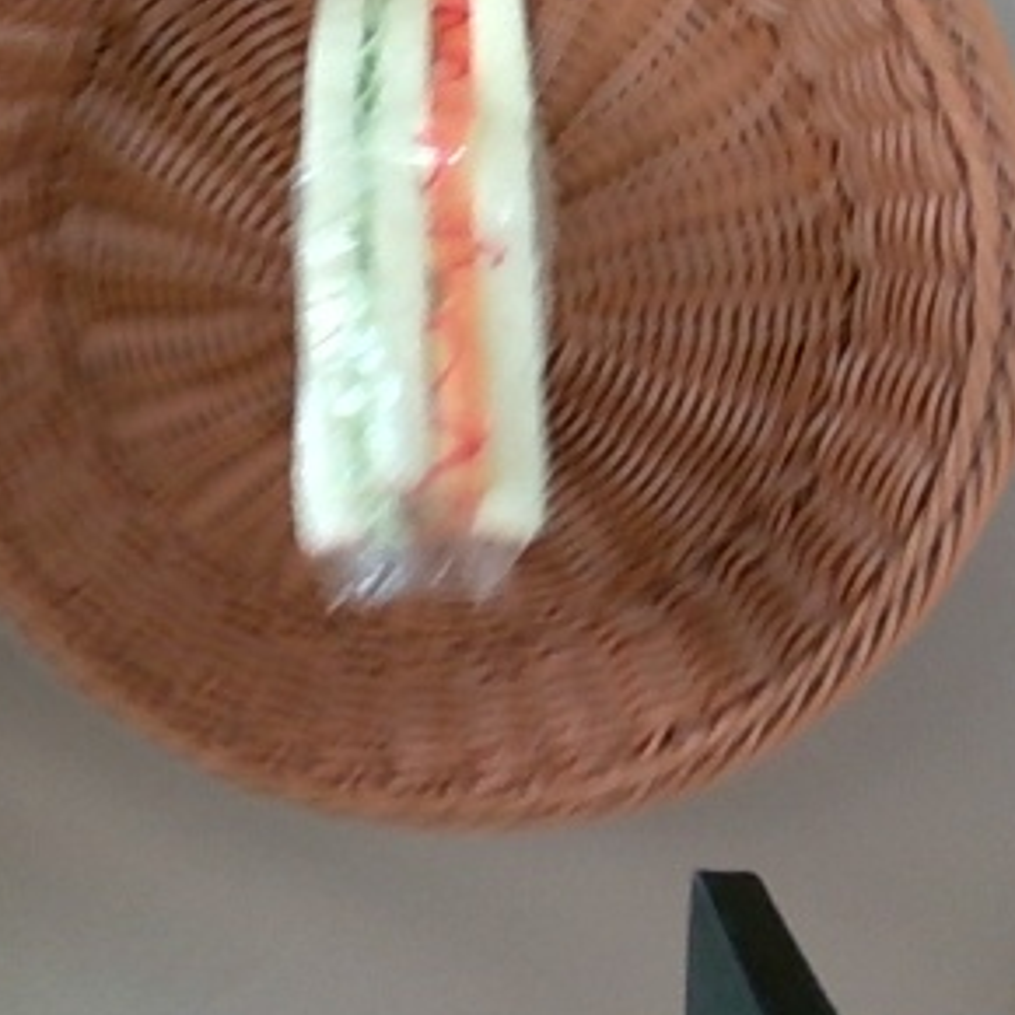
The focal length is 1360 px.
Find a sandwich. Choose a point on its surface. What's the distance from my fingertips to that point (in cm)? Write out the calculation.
Where the fingertips would meet: at (300, 890), depth ~ 16.3 cm
Sandwich: at (418, 299), depth ~ 28.0 cm
Forward = object depth - fingertip depth = 28.0 - 16.3 = 11.7 cm
Right of the fingertips ~ 1.6 cm
Down from the fingertips ~ -8.5 cm
Straight-line distance = sqrt(forward**2 + right**2 + down**2) = sqrt(11.7**2 + 1.6**2 + (-8.5)**2) = 14.5 cm
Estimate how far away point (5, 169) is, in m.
0.361
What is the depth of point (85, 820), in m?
0.475
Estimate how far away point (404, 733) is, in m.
0.397
